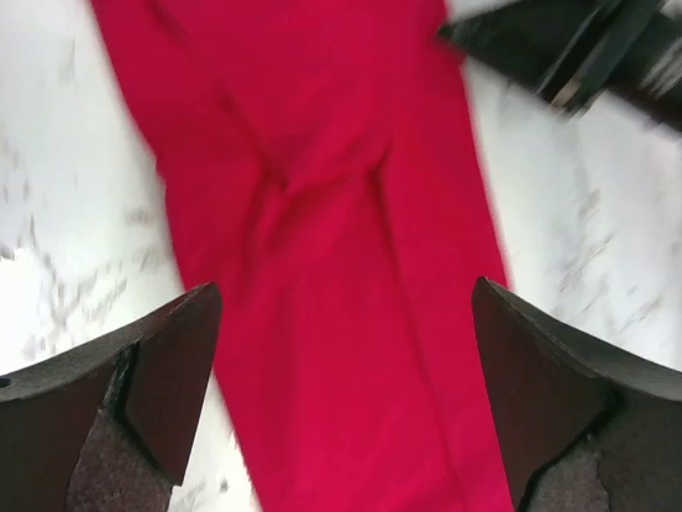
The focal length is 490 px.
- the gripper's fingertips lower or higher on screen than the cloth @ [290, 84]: lower
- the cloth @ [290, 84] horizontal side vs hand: left
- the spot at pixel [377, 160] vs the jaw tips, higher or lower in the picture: higher
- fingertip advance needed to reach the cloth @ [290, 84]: 7 in
